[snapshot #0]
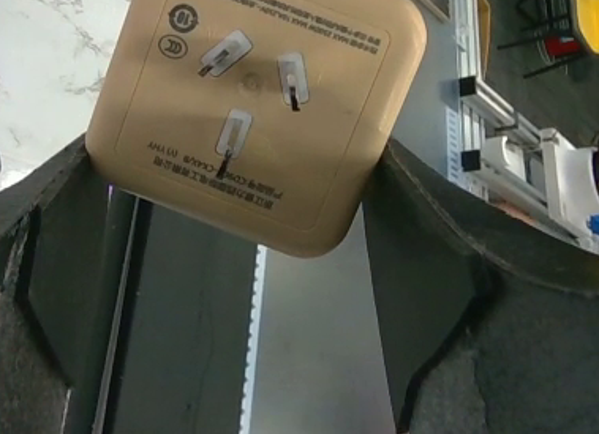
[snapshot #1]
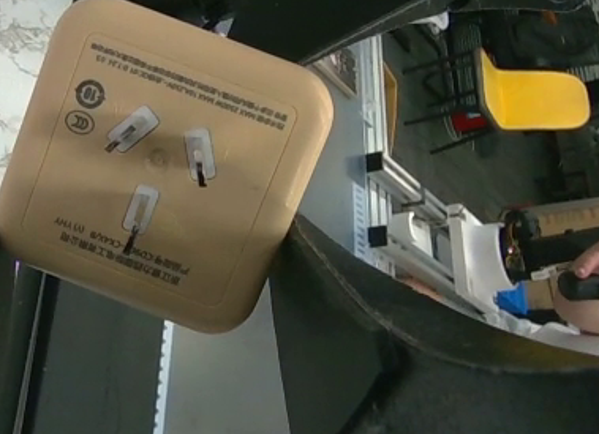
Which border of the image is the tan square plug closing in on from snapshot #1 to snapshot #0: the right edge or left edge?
right edge
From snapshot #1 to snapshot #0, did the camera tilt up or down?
down
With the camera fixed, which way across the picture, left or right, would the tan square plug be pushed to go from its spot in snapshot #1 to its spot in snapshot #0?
right
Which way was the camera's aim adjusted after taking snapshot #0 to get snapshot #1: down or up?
up
